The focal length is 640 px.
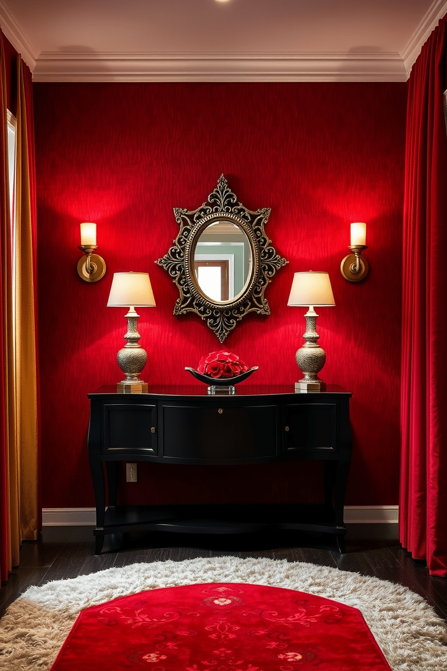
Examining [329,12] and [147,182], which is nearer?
[329,12]

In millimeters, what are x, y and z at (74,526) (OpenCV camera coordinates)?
(-921, 1181, 3963)

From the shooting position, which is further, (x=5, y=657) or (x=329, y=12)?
(x=329, y=12)

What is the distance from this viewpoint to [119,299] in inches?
142

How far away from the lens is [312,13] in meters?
3.30

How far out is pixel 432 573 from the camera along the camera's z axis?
319 cm

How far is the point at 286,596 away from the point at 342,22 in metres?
2.91

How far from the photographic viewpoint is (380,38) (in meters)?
3.64

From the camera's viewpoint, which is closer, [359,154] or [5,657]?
[5,657]

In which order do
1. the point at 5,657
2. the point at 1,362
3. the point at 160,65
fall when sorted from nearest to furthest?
the point at 5,657 → the point at 1,362 → the point at 160,65

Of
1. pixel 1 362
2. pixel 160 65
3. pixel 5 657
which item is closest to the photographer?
pixel 5 657

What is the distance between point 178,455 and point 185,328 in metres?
0.87

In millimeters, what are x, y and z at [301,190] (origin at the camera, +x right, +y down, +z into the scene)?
(480, -894, 3975)

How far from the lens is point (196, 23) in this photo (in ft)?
11.2

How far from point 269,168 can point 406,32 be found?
105 centimetres

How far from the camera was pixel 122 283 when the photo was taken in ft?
11.9

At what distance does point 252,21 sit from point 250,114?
62cm

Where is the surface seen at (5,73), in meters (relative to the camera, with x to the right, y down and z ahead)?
(-1.15, -1.37, 3.40)

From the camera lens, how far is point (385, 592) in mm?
2925

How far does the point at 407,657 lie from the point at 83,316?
102 inches

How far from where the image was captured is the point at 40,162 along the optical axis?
3949 millimetres

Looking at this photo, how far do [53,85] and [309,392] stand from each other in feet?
7.89

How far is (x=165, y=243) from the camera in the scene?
13.1 feet
